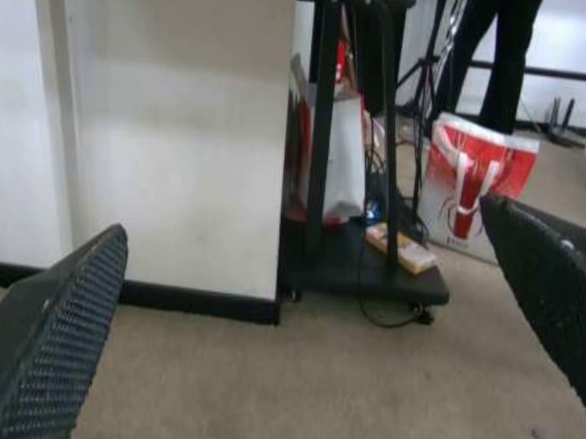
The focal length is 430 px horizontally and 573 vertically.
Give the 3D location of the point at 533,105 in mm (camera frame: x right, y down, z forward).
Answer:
(1603, -570, 2893)

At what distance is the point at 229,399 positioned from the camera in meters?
0.81

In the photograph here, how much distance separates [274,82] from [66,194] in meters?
0.44

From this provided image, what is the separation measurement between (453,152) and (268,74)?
2.420 ft

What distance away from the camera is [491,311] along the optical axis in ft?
3.81

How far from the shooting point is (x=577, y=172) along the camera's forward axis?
2291 millimetres

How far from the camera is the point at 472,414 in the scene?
871 mm

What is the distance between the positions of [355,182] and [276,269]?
0.31m

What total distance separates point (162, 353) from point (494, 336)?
783 mm

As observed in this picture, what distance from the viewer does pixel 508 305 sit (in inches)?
46.89

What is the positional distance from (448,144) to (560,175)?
3.984 feet

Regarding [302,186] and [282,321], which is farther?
[302,186]

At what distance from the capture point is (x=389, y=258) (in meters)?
1.10

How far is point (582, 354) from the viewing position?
0.284 feet

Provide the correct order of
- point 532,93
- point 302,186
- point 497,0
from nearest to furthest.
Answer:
point 302,186 → point 497,0 → point 532,93

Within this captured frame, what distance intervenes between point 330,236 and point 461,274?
413 mm

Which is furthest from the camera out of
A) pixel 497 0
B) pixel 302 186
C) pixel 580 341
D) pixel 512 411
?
pixel 497 0

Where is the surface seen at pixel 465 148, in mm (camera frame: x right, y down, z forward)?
(526, -162, 1320)

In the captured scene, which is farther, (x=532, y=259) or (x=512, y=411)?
(x=512, y=411)

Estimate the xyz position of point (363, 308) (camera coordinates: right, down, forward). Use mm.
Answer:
(180, 168, 1099)

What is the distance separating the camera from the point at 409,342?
1016 millimetres

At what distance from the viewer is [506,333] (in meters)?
1.09

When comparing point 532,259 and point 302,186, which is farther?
point 302,186
